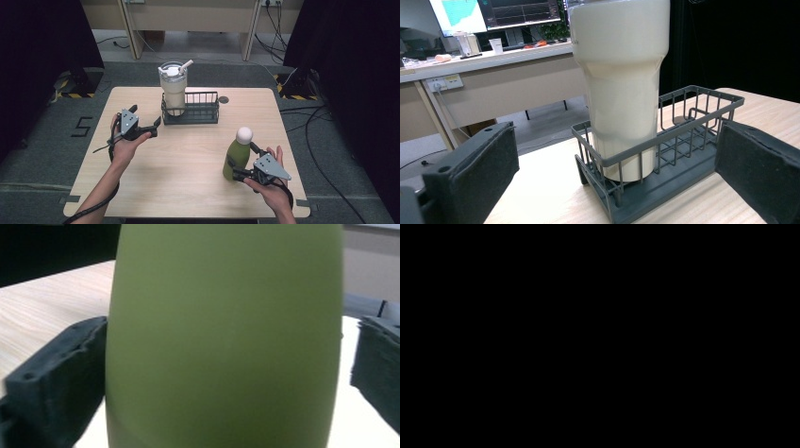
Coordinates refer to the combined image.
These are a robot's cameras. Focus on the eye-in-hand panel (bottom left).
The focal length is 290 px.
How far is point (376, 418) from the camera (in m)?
0.288
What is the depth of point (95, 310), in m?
0.470
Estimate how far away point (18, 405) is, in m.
0.060
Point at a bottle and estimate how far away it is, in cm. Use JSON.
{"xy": [224, 303], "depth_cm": 5.0}
